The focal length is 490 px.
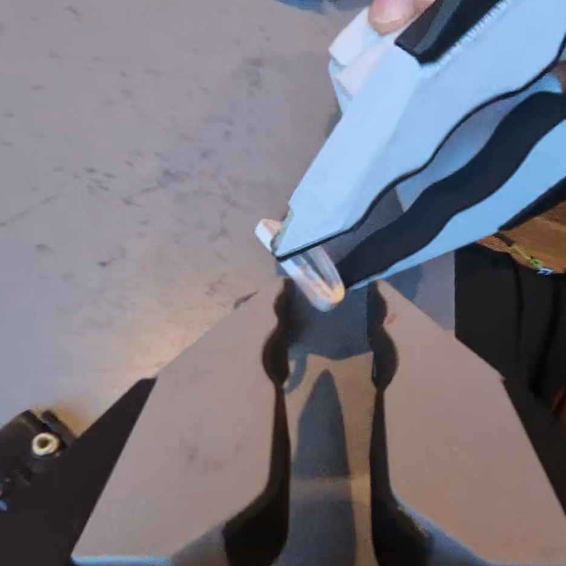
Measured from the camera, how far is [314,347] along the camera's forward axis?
0.188 m

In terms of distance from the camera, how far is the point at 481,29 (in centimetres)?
11.5

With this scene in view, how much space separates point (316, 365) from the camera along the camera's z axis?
18.5 centimetres

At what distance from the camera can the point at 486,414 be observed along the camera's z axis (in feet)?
0.265

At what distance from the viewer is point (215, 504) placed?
69 millimetres

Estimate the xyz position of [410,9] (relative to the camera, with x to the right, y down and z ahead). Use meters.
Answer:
(0.037, -0.075, 0.140)

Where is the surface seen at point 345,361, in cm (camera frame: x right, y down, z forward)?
(2.6, 3.2, 18.9)

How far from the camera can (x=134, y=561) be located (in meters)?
0.063

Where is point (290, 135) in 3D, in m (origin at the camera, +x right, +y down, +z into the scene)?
(0.006, -0.067, 0.237)

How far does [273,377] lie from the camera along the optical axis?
10.4cm

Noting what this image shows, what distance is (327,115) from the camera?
249mm

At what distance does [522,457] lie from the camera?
7.2 centimetres
